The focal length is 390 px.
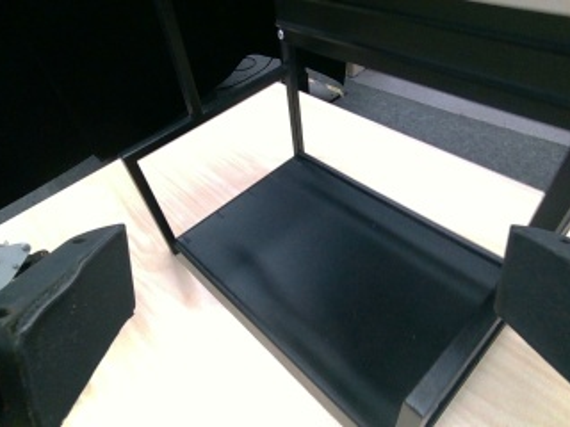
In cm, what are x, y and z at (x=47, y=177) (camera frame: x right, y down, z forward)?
(-79.7, -12.2, 127.8)

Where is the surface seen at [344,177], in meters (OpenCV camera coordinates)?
(0.065, -0.040, 0.427)

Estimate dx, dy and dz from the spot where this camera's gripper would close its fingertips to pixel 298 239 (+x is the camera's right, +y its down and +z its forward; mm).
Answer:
(6, 19, 265)

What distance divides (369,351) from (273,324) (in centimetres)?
7.7

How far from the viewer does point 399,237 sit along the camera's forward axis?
0.366 m

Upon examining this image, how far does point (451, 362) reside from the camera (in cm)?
16.4

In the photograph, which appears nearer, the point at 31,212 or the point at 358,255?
the point at 358,255

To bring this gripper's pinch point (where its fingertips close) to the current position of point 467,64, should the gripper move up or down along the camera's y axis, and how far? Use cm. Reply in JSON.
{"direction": "up", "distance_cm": 9.8}

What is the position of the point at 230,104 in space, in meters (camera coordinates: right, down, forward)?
(-0.050, -0.101, 0.357)

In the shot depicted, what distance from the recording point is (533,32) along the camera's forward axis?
20.5 cm

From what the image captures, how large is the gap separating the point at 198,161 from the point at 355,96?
4.761 ft

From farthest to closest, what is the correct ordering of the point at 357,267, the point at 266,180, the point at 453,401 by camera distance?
1. the point at 266,180
2. the point at 357,267
3. the point at 453,401

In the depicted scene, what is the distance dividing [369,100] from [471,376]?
1.644 metres

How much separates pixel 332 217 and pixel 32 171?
1.212 meters

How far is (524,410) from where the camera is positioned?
25.9 centimetres

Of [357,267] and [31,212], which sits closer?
[357,267]

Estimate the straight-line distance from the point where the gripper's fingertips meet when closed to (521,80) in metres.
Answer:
0.189

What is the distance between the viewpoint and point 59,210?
0.462 metres

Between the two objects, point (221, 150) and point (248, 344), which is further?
point (221, 150)

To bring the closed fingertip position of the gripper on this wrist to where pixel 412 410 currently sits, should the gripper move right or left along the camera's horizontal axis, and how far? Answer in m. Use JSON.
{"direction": "right", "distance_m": 0.044}

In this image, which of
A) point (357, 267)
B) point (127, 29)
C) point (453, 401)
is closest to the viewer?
point (453, 401)

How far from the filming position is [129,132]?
1375mm

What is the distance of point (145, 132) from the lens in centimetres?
142.3

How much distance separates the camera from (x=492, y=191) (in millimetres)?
412

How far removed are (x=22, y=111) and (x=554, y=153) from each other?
5.796 ft

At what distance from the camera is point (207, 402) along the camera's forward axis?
283 millimetres

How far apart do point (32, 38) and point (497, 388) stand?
1288mm
